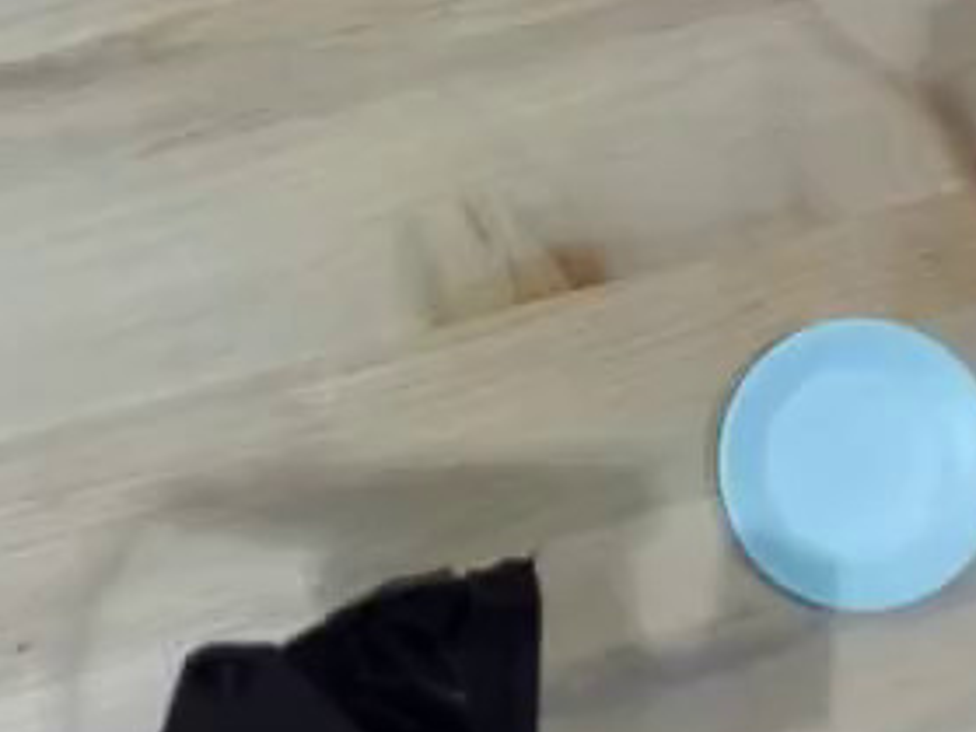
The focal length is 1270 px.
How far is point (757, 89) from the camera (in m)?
0.509
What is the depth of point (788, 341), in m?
0.504
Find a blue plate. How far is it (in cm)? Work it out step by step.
Location: (855, 429)
Opposite edges: (860, 320), (860, 607)
Span in the image = 607 - 320 = 287 px
Physical span ≈ 11.3 cm
Depth = focal length * physical span / span in the image = 1270 * 11.3 / 287 = 50.0 cm
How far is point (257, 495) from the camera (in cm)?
48.1
